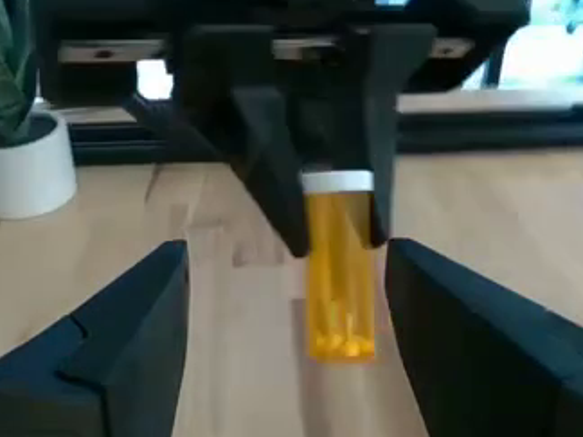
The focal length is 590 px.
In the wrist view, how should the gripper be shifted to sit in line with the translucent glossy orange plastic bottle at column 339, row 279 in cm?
2.0cm right; 4.6cm down
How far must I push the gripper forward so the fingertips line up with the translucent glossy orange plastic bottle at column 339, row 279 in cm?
approximately 6.8cm
